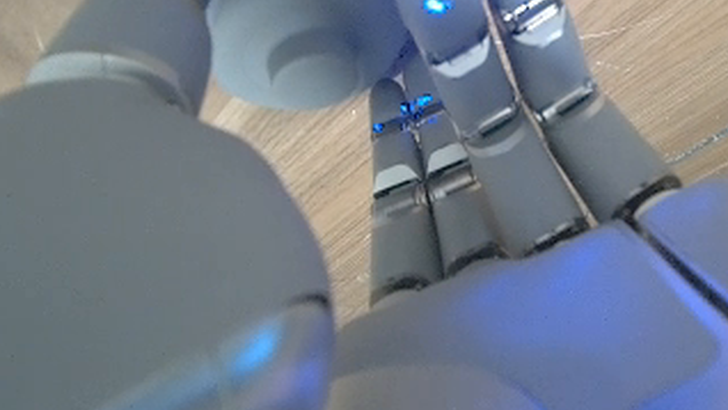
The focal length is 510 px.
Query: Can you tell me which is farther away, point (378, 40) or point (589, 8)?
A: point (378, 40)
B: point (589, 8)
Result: B
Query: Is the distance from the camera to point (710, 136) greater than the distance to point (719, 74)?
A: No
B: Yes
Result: B
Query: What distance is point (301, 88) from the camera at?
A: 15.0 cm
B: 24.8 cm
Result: A
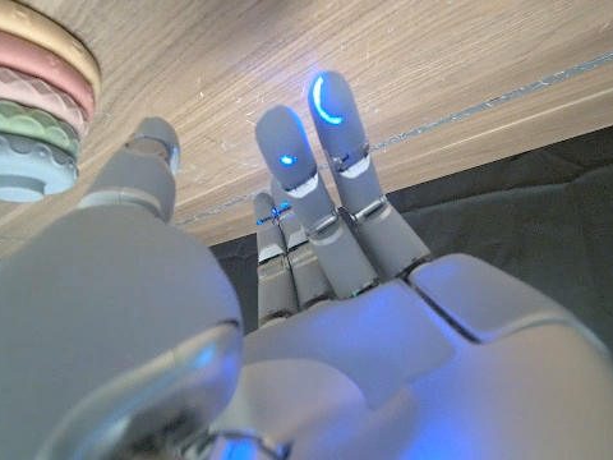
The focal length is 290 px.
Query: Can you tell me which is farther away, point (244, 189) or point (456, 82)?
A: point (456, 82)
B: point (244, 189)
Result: B
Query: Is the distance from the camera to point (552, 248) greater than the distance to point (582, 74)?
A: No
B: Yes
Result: B
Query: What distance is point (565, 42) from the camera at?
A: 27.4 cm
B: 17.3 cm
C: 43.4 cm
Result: A
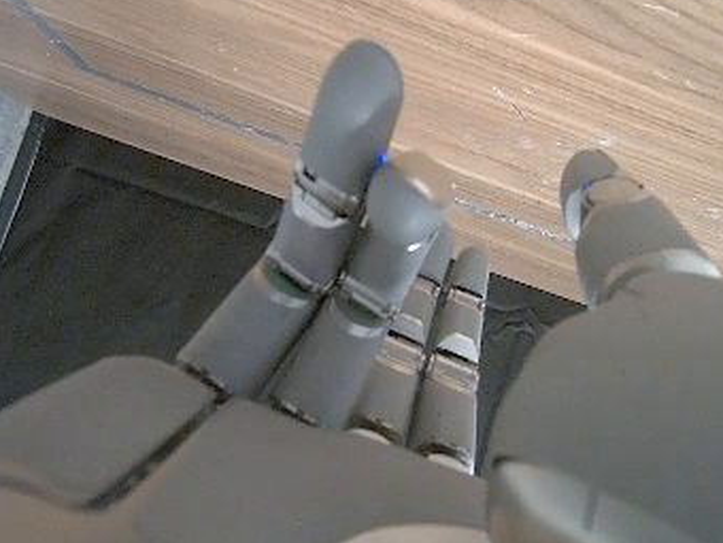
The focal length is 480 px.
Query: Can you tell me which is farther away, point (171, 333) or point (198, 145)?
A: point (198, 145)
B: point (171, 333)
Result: B
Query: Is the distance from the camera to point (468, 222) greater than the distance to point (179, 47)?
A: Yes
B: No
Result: A
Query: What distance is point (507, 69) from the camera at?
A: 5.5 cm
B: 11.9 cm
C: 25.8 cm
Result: C
